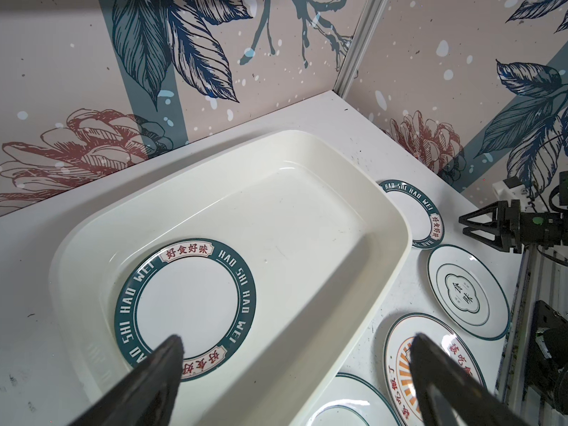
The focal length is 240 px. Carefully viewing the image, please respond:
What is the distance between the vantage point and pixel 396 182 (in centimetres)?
61.2

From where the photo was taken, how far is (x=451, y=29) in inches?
21.74

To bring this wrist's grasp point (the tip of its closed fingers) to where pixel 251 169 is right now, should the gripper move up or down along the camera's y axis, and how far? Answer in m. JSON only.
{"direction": "up", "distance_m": 0.130}

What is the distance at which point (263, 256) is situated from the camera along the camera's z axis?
0.419m

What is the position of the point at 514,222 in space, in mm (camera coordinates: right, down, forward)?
(437, 16, 432)

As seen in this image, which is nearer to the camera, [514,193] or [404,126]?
[514,193]

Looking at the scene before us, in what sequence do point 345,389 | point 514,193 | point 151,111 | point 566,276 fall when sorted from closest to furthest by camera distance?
1. point 345,389
2. point 151,111
3. point 514,193
4. point 566,276

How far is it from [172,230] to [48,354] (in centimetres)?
19.0

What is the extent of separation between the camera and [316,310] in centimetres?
39.2

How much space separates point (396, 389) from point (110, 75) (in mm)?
611

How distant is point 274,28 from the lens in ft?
1.672

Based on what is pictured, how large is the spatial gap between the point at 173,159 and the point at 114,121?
0.364ft

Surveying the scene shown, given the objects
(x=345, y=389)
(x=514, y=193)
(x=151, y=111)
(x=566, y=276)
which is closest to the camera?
(x=345, y=389)

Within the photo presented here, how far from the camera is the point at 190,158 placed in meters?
0.509

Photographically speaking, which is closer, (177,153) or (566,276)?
(177,153)

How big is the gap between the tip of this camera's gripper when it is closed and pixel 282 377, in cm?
28.5

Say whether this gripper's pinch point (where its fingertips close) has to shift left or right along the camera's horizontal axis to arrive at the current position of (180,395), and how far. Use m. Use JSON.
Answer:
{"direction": "left", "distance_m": 0.128}

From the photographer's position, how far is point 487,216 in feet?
1.602

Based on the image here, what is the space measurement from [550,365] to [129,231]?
2.460 feet

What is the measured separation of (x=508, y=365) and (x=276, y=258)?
0.467 meters

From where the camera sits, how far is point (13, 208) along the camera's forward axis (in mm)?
385

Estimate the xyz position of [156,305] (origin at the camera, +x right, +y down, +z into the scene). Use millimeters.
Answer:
(-174, 118, 341)

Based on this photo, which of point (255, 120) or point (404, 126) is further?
point (404, 126)

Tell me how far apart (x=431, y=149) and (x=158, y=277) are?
0.781 metres

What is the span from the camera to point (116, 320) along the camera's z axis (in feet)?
1.025

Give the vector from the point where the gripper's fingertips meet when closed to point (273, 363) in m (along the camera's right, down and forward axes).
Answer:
(-0.017, 0.146, 0.244)

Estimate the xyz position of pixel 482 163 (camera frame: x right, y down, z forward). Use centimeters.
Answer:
(55.2, -13.0, 63.6)
